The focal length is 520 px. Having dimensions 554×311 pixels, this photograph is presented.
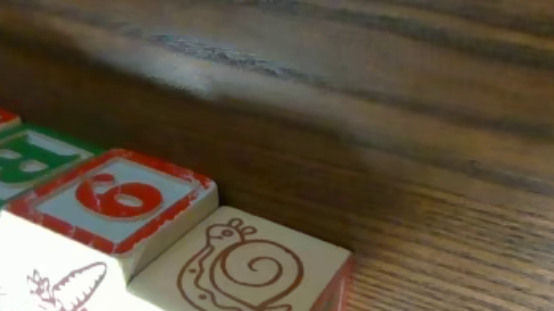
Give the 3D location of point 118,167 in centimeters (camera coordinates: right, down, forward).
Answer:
(-3.3, 0.3, 11.4)

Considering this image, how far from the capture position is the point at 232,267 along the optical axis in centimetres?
9.5

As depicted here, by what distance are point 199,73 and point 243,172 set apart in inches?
0.84

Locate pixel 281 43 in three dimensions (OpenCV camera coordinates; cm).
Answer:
(0.1, -1.9, 9.0)

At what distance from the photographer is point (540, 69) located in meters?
0.069

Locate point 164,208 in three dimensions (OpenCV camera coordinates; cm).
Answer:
(-2.1, 1.0, 10.0)

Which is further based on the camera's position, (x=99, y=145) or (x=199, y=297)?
(x=99, y=145)

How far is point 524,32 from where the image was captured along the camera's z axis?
6.9 cm

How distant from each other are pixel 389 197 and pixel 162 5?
0.056 m

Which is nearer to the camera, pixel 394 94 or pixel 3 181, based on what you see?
pixel 394 94

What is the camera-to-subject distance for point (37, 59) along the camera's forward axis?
12.7 centimetres

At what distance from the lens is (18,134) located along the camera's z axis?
12.9 centimetres

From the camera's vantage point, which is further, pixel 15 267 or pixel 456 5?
pixel 15 267

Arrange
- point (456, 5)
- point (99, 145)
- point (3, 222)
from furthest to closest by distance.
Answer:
point (99, 145)
point (3, 222)
point (456, 5)

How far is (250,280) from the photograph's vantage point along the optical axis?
0.092 meters

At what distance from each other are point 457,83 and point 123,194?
2.61 inches

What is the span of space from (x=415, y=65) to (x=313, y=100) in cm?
2.0

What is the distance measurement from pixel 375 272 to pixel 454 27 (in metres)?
0.050

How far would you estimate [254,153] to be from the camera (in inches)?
4.07

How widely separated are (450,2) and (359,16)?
0.014 meters

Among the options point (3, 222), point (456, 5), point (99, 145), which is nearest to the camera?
point (456, 5)

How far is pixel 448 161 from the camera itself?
8.2 centimetres

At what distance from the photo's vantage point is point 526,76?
71mm
